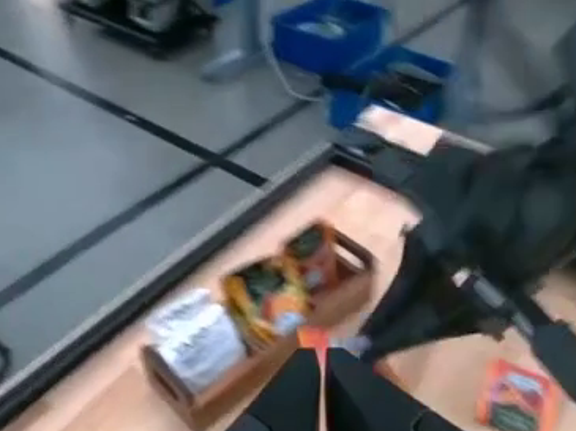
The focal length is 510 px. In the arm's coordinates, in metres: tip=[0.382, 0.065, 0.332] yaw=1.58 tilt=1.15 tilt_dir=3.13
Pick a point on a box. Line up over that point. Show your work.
Box: at (258, 319)
Where the gripper would land: below the image
Gap right in the image ≈ -0.017 m
Gap up in the image ≈ 0.262 m
Image right, in the arm's axes = (cos(yaw), sin(yaw)) = (cos(1.58), sin(1.58)) = (-0.009, 1.000)
Image up, in the arm's axes = (-sin(yaw), cos(yaw)) = (-1.000, -0.009)
Move = gap right * image right + gap up * image up = -0.017 * (-0.009, 1.000) + 0.262 * (-1.000, -0.009) = (-0.262, -0.019) m
Goal = tip + move = (0.382, 0.065) + (-0.262, -0.019) = (0.120, 0.046) m
Distance to move = sqrt((-0.262)^2 + (-0.019)^2) = 0.263 m
Already lined up (within 0.02 m)? 0.263 >= 0.02, so no
